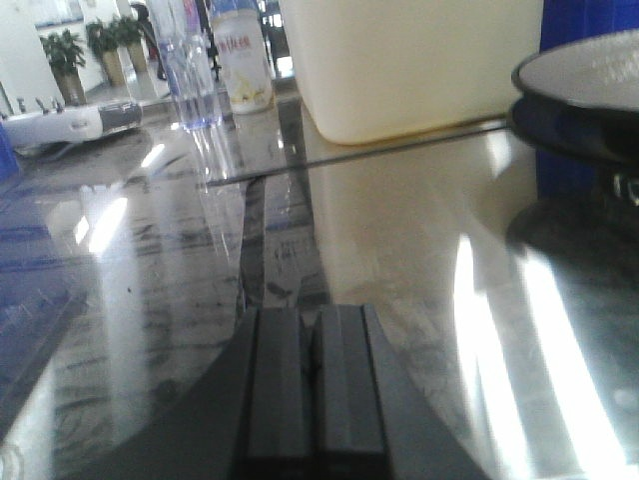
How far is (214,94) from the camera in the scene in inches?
26.12

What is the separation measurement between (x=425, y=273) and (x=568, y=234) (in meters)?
0.087

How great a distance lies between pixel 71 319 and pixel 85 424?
0.307 ft

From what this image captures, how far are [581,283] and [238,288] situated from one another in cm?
18.3

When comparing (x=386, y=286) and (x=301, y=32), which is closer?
(x=386, y=286)

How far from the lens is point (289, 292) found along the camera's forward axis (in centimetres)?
28.0

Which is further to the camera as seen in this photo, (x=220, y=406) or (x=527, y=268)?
(x=527, y=268)

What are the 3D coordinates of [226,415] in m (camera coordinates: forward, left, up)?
(0.075, 0.012, -0.030)

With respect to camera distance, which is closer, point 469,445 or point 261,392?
point 261,392

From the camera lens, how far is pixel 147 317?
0.281 metres

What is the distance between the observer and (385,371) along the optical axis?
0.290ft

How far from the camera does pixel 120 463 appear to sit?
0.063 metres

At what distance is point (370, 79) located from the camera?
456 millimetres

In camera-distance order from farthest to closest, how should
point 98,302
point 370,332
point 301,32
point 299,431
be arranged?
point 301,32
point 98,302
point 370,332
point 299,431

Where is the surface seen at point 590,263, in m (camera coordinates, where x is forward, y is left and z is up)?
(0.255, -0.146, -0.023)

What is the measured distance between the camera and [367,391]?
0.084 m

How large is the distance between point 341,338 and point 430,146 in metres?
0.381

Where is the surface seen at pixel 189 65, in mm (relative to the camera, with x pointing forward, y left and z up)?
(633, 152, 198)

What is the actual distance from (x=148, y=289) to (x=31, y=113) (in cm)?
44.6

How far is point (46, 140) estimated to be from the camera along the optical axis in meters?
0.627

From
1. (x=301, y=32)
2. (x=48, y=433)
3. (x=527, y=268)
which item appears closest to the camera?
(x=48, y=433)

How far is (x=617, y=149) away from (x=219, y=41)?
0.532 meters

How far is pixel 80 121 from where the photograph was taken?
24.36 inches
